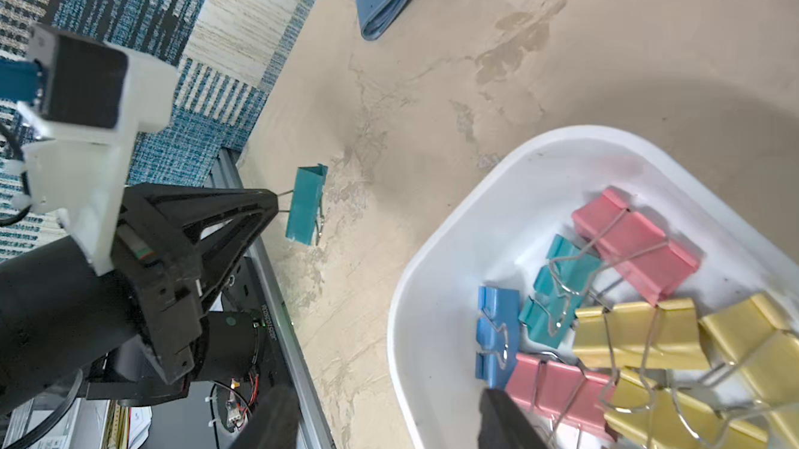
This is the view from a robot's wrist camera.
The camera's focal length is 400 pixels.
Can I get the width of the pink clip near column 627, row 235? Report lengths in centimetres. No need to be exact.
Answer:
3 centimetres
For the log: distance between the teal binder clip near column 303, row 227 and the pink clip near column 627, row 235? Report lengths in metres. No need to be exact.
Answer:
0.19 metres
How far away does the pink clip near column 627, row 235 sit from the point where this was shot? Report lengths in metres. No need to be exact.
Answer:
0.20 metres
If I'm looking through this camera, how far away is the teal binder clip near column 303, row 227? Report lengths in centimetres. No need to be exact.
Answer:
27 centimetres
